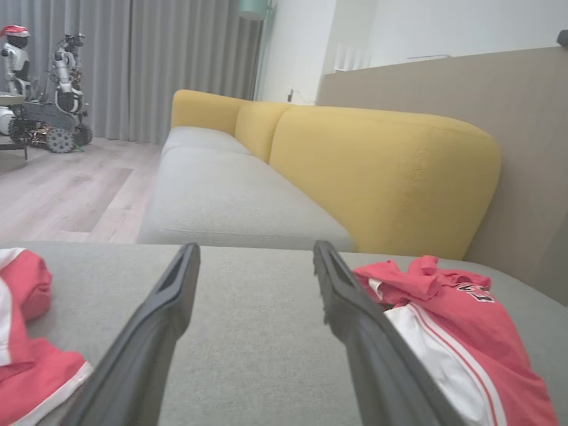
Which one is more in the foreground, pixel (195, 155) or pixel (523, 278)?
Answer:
pixel (523, 278)
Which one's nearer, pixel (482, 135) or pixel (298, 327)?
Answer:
pixel (298, 327)
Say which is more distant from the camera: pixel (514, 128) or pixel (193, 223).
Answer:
pixel (514, 128)
